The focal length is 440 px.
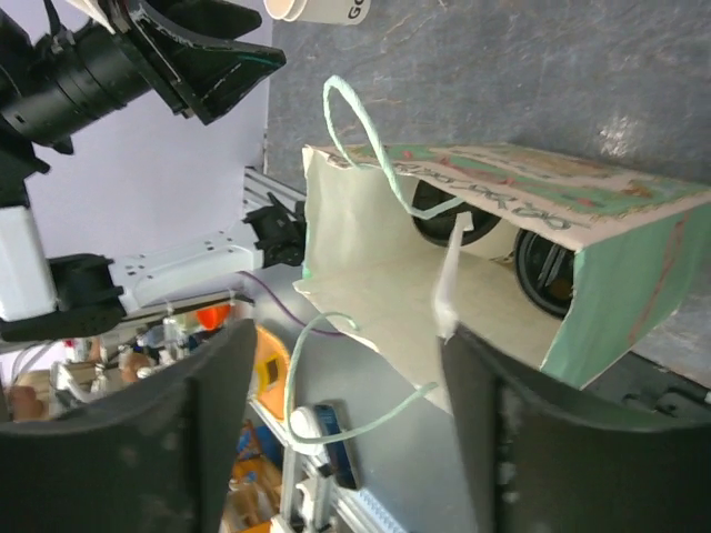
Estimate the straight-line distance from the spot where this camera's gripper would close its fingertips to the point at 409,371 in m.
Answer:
0.140

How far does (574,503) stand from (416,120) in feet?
1.811

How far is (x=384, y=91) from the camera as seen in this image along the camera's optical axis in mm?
600

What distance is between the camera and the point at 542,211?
8.09 inches

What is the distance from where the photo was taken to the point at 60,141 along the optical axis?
0.356 meters

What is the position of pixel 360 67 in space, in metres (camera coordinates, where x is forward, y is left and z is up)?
(0.628, -0.010, 0.291)

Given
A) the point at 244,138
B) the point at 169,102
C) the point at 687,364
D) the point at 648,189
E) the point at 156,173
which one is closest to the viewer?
the point at 648,189

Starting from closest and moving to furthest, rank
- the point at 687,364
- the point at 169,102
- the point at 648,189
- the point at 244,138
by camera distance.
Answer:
the point at 648,189
the point at 169,102
the point at 687,364
the point at 244,138

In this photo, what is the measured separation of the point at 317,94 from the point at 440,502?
0.667 m

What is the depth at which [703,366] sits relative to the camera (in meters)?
0.370

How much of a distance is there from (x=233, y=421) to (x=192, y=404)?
0.035 metres

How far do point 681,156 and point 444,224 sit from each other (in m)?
0.207

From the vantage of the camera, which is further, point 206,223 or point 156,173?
point 206,223

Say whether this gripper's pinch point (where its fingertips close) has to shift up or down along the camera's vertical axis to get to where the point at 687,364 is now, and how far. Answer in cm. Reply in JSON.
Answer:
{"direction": "down", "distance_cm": 6.5}

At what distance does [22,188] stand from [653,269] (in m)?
0.469

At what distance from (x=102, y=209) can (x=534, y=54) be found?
0.742 m

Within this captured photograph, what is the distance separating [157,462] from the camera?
3.13 inches

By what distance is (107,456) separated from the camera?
0.207 feet

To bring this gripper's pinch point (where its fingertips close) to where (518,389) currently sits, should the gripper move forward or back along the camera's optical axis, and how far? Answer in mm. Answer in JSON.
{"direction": "back", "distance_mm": 62}

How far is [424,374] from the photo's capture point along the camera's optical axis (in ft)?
0.897

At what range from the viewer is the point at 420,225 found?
0.377m

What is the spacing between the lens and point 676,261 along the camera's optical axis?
285 millimetres

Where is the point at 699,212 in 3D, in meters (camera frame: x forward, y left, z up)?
(0.281, -0.226, 0.036)

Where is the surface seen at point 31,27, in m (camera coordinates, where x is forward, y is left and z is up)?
(0.633, 0.473, 0.353)

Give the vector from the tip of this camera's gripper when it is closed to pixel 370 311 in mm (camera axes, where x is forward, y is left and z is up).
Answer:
(184, -15, -13)

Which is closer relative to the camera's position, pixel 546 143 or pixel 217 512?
pixel 217 512

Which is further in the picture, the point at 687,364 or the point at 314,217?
the point at 687,364
